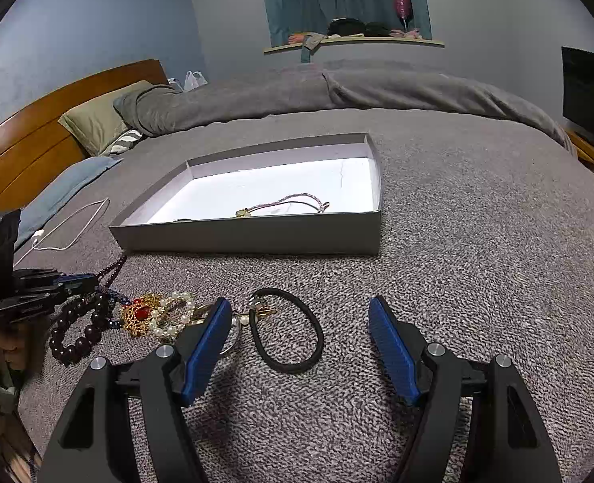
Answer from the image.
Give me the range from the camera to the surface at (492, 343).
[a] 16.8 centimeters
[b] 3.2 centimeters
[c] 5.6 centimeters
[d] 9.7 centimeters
[d]
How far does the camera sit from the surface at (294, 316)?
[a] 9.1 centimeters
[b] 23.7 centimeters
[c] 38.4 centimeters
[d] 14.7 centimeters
[d]
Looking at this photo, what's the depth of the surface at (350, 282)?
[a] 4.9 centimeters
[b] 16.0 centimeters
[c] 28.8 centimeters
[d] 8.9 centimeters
[b]
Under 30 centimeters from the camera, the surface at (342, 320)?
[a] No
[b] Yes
[b]
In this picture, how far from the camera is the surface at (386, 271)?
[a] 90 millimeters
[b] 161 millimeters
[b]
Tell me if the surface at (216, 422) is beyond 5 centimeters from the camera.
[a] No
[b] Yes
[b]
